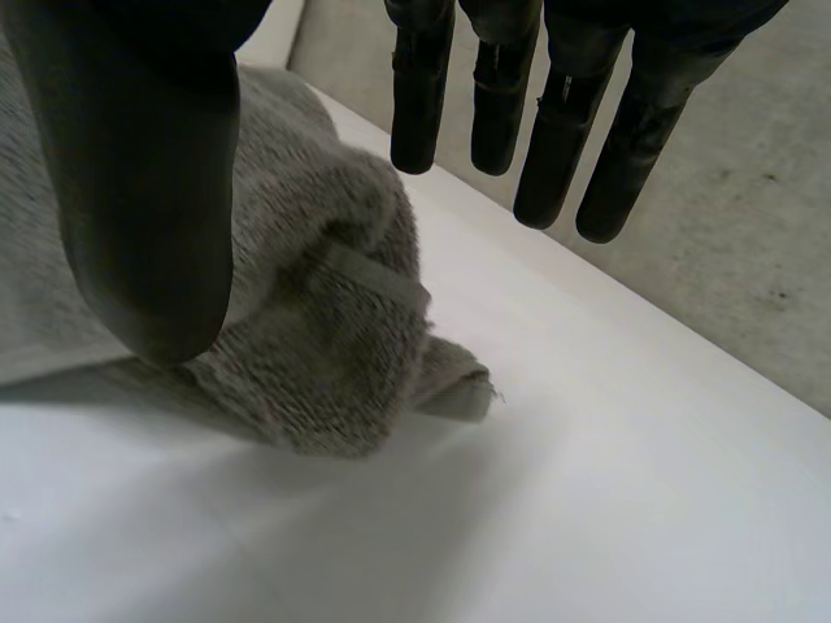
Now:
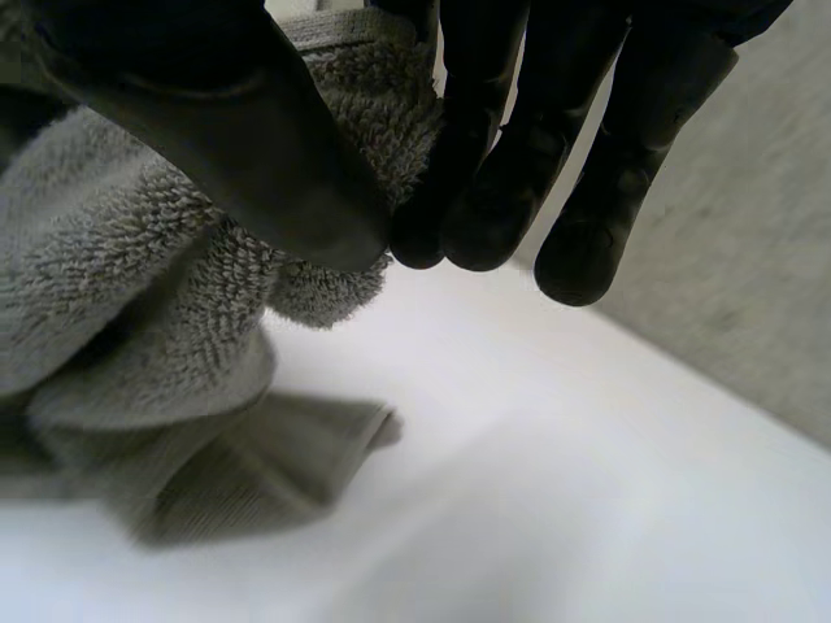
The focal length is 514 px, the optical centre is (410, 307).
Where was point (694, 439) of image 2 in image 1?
[758, 426]
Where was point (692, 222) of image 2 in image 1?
[753, 186]
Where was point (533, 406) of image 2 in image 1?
[586, 369]
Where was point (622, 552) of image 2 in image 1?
[727, 551]
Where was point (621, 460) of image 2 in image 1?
[694, 440]
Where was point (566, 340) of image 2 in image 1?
[604, 307]
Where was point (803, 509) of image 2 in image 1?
out of view
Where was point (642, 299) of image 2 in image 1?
[681, 272]
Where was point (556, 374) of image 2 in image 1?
[602, 339]
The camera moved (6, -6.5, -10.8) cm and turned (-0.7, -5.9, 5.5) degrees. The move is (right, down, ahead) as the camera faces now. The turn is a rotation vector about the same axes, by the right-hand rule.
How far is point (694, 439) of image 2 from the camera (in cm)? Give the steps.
In image 1: (758, 426)
Lens distortion: small
With the camera's turn undone = (758, 426) rotated by (0.7, 5.9, -5.5) degrees = (851, 390)
Shift in x = 851 - 694 = 157 px
Pixels from centre = 851 - 410 = 441 px
Depth = (focal length × move right - pixels from centre × move ahead) / shift = (514 × 6 - 441 × (-10.8)) / 157 = (3084 - (-4762.8)) / 157 = 7846.8 / 157 = 50.0 cm
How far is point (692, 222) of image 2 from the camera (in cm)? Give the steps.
In image 1: (753, 186)
Lens distortion: small
With the camera's turn undone = (753, 186) rotated by (0.7, 5.9, -5.5) degrees = (822, 132)
Shift in x = 822 - 692 = 130 px
Pixels from centre = 822 - 410 = 412 px
Depth = (focal length × move right - pixels from centre × move ahead) / shift = (514 × 6 - 412 × (-10.8)) / 130 = (3084 - (-4449.6)) / 130 = 7533.6 / 130 = 58.0 cm
